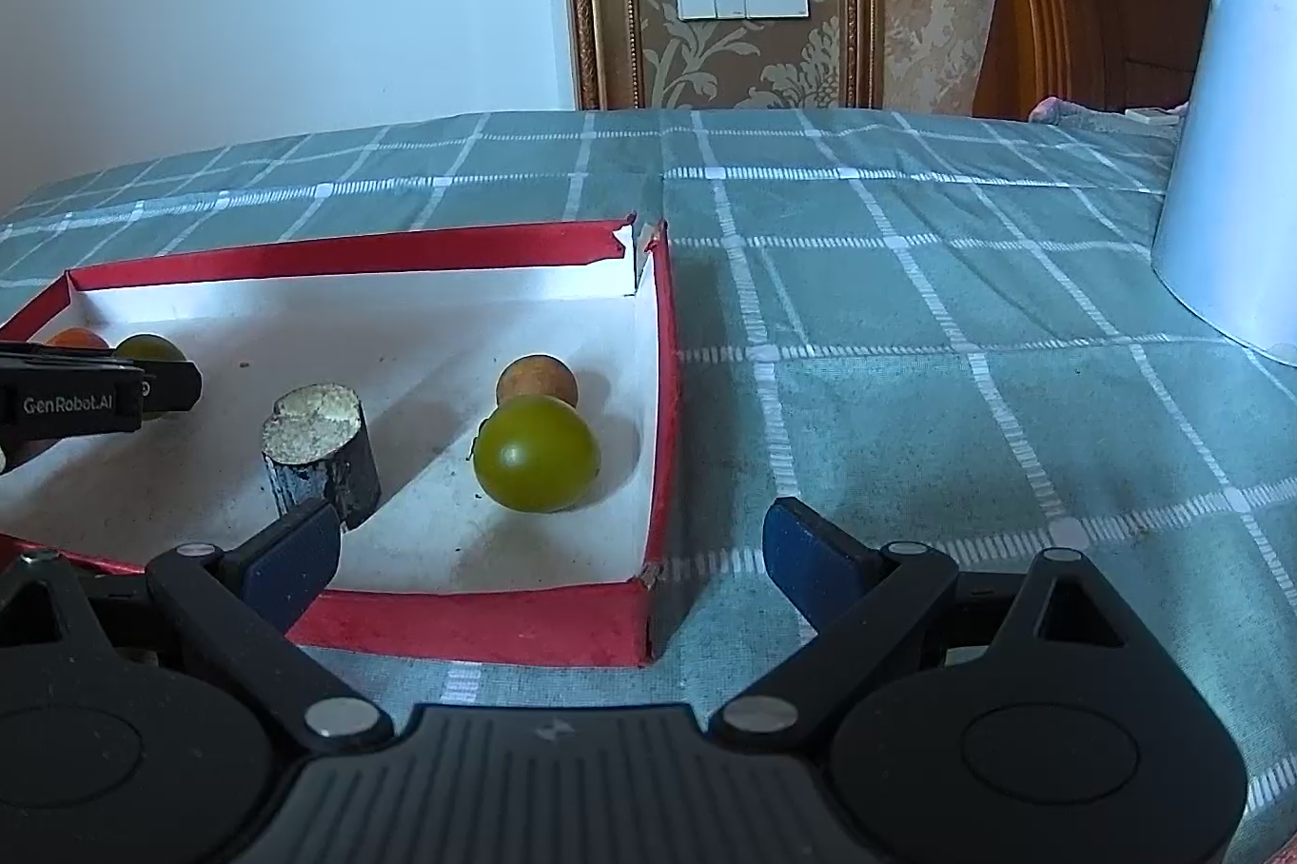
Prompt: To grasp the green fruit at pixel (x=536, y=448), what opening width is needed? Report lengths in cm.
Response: It measures about 3.4cm.

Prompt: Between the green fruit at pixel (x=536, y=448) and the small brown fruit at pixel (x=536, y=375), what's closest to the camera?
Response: The green fruit is closest.

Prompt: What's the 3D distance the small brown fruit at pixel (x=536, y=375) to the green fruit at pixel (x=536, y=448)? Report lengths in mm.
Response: About 40mm.

